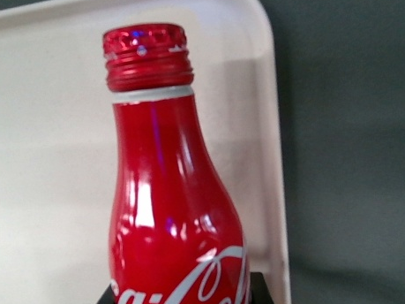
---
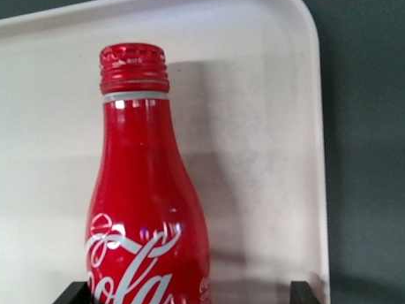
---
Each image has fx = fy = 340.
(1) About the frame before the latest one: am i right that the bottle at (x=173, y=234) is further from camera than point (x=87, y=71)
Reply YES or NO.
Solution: NO
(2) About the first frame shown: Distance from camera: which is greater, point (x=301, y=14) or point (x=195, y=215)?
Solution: Point (x=301, y=14)
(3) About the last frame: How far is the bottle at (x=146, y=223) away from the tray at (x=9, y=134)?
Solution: Roughly 12.4 centimeters
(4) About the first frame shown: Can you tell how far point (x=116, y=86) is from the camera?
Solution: Roughly 11.0 centimeters
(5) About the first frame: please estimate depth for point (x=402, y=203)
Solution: Roughly 15.2 centimeters
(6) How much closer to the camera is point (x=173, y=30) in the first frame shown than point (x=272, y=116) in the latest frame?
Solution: 5.1 centimeters
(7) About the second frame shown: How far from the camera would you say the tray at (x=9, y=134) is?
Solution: Roughly 20.0 centimeters
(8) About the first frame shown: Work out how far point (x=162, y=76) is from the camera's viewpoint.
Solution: Roughly 10.9 centimeters
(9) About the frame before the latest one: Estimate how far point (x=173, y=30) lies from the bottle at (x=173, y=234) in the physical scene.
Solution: Roughly 6.5 centimeters
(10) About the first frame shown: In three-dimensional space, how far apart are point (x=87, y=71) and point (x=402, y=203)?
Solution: Roughly 17.0 centimeters
